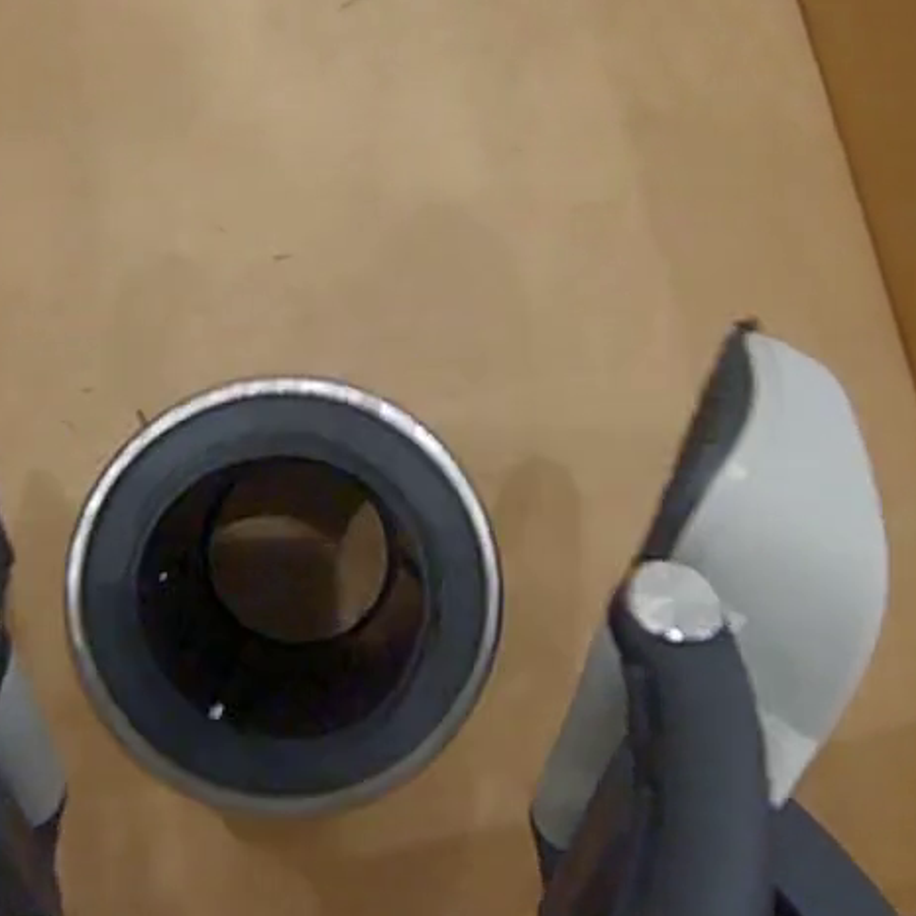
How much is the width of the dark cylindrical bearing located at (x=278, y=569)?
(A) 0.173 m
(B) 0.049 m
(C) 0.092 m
(B) 0.049 m
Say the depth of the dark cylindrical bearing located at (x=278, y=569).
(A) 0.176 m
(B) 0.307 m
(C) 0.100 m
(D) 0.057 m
(A) 0.176 m
